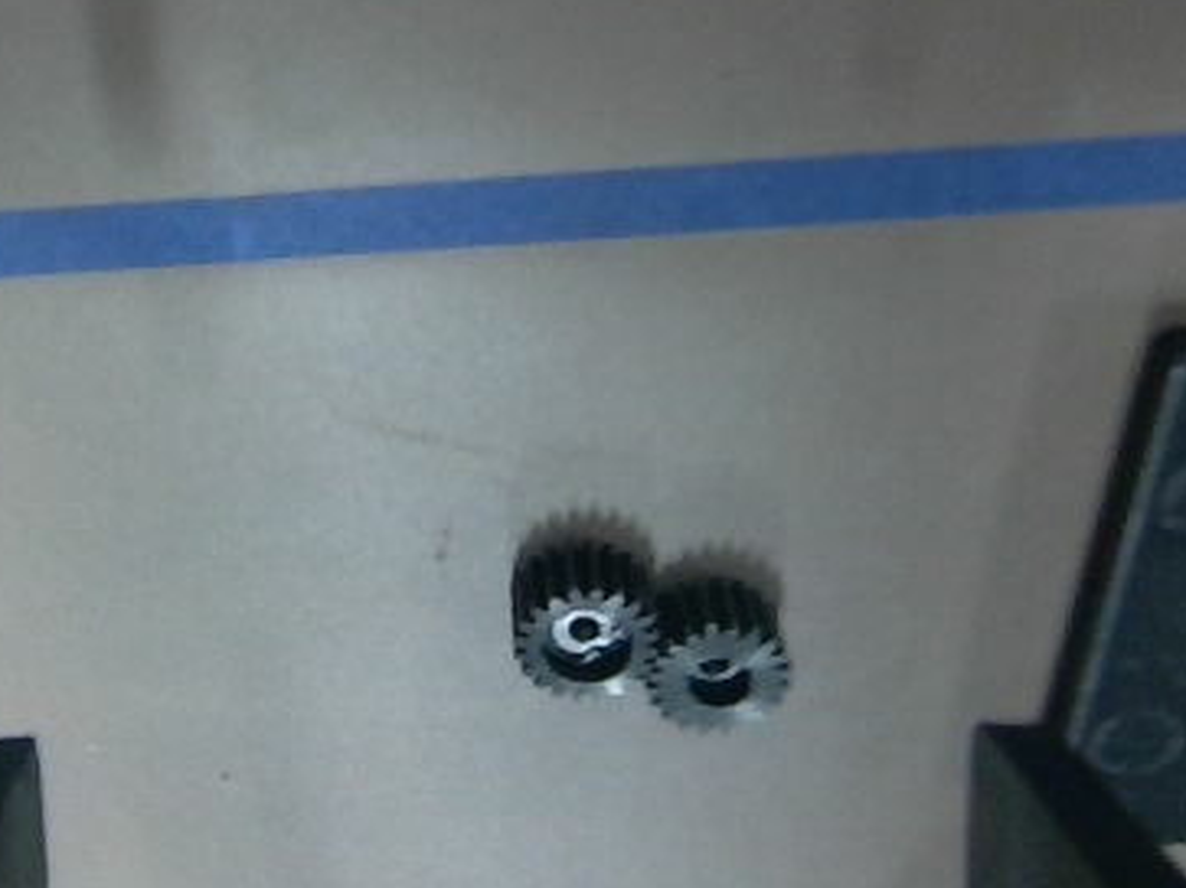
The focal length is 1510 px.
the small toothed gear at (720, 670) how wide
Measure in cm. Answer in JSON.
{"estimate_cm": 1.9}
